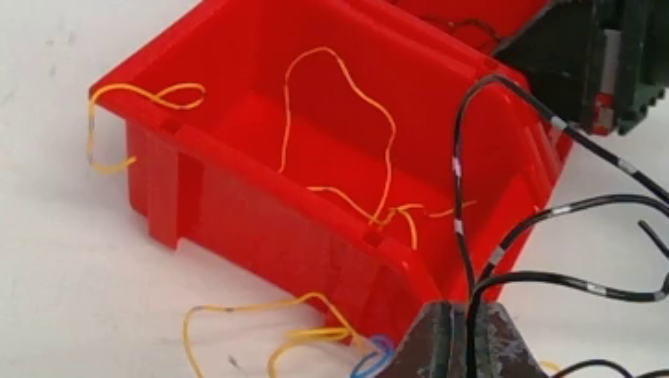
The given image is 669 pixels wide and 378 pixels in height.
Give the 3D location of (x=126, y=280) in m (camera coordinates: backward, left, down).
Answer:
(-0.370, 0.088, 0.040)

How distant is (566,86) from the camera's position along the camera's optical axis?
0.381m

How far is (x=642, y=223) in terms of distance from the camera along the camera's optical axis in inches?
17.20

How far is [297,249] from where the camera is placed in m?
0.351

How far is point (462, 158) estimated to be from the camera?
0.415 metres

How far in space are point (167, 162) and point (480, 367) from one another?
0.259 m

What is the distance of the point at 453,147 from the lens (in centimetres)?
40.4

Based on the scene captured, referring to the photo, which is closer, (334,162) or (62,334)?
(62,334)

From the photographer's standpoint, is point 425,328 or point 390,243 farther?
point 390,243

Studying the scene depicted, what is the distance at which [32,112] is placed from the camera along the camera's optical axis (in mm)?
422

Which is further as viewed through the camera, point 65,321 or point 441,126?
point 441,126

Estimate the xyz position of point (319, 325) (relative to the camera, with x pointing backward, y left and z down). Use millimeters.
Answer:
(-368, 5, 62)

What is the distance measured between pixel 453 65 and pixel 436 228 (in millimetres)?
82

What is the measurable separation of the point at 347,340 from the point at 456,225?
8.4 centimetres

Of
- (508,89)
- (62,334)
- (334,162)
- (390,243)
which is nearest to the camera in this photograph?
(390,243)

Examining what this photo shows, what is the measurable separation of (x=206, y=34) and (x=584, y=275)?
22.1cm

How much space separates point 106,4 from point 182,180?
0.566ft

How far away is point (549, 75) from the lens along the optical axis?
15.16 inches

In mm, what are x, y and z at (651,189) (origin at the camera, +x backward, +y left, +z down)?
(-451, -186, 0)

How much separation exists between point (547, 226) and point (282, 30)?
0.172m

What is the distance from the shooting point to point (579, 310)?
0.394 metres

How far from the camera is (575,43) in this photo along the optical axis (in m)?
0.371

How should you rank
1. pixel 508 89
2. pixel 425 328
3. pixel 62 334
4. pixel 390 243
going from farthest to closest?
pixel 508 89 → pixel 62 334 → pixel 390 243 → pixel 425 328
